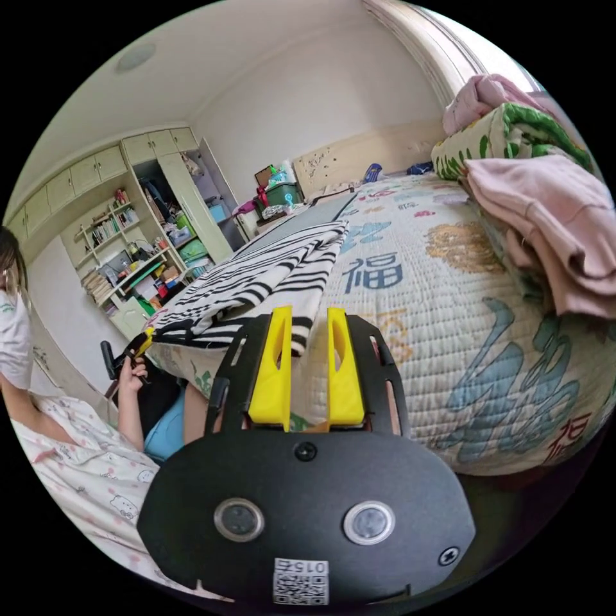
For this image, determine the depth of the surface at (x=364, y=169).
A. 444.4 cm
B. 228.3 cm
B. 228.3 cm

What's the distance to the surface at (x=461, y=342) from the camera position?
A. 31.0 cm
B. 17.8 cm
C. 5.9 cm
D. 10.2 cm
B. 17.8 cm

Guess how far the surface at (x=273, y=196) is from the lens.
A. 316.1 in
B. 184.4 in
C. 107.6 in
C. 107.6 in

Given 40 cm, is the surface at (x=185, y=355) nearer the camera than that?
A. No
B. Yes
A. No

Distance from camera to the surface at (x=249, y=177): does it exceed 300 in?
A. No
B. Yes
A. No

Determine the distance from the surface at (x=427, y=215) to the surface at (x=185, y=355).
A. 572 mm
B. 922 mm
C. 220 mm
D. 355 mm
B. 922 mm

